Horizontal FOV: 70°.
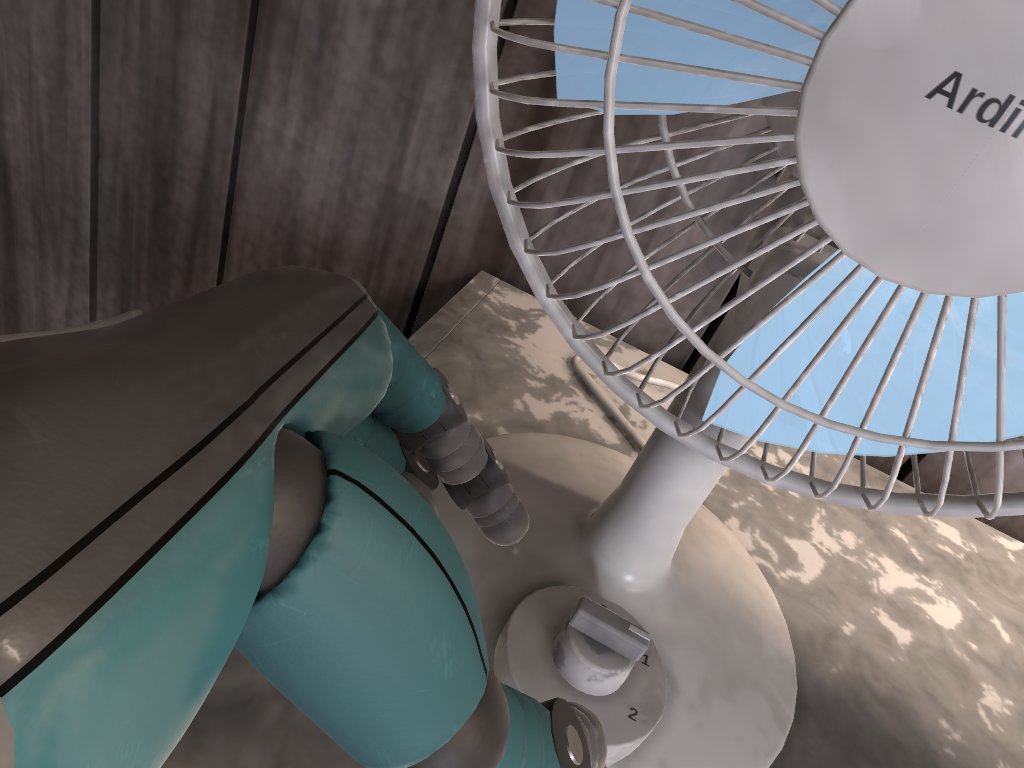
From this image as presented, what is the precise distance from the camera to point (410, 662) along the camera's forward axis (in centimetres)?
9.3

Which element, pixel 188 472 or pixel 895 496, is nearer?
pixel 188 472

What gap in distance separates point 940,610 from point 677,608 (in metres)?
0.23

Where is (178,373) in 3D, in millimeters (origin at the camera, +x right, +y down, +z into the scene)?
(-35, -1, 76)

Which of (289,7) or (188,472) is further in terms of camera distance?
(289,7)

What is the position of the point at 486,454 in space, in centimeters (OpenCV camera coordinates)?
(-0.7, 1.8, 18.9)

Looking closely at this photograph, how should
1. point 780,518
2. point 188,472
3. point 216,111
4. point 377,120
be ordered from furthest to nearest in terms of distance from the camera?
point 216,111
point 377,120
point 780,518
point 188,472

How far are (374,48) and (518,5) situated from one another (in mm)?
117

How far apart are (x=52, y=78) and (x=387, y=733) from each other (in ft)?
2.47

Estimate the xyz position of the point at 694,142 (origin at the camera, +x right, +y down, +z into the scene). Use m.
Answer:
(0.044, -0.058, 0.177)

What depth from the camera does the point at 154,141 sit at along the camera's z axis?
651 millimetres

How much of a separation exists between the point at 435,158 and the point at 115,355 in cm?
52.5

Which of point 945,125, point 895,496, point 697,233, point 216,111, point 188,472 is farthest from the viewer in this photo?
point 216,111

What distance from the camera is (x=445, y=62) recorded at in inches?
20.91

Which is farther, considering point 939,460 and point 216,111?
point 216,111

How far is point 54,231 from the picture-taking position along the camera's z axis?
29.25 inches

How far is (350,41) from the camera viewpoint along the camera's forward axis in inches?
21.55

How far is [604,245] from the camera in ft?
1.82

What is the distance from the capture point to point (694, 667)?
319 mm

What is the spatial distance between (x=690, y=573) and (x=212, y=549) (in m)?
0.32

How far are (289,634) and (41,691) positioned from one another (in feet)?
0.11

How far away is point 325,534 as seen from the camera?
8.6 centimetres

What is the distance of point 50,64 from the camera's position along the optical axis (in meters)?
0.65
